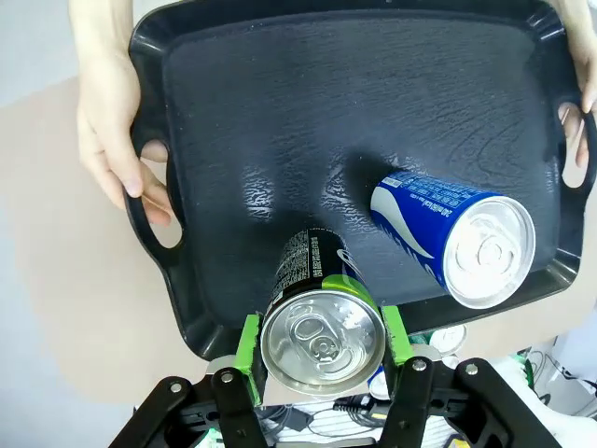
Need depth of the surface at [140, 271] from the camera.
46.9 centimeters
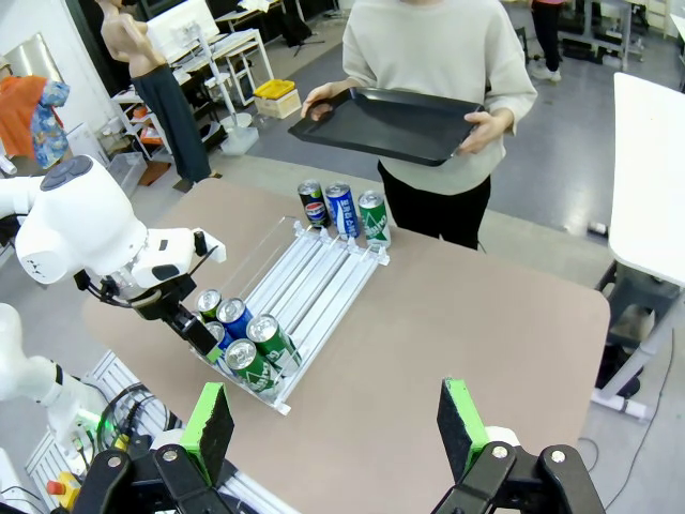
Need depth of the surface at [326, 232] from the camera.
89.1 centimeters
